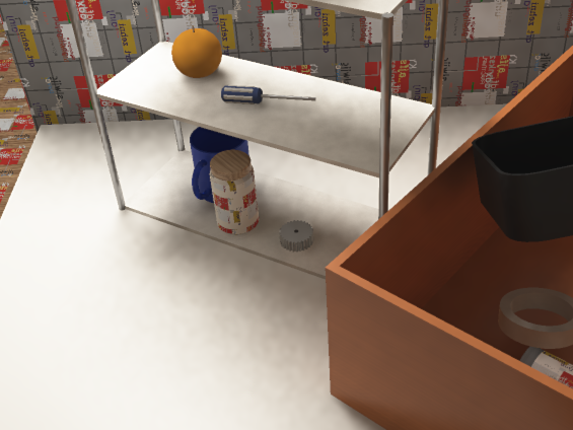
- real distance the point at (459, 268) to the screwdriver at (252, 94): 38.3 centimetres
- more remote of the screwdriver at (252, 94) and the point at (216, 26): the point at (216, 26)
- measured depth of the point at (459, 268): 116.3 centimetres
